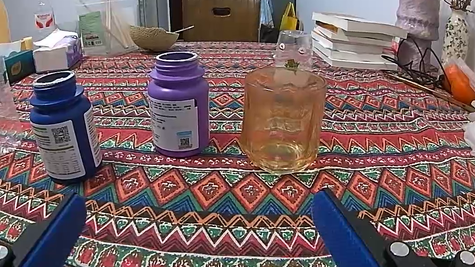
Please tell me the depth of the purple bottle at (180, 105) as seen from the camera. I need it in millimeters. The depth is 262 millimeters.
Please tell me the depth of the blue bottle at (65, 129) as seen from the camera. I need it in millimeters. The depth is 224 millimeters.
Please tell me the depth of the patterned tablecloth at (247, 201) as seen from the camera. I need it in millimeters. The depth is 222 millimeters.
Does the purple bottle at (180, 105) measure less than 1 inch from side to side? nope
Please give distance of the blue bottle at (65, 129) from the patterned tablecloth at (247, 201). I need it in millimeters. Roughly 166 millimeters in a straight line.
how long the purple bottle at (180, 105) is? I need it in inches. Somewhere around 4.4 inches.
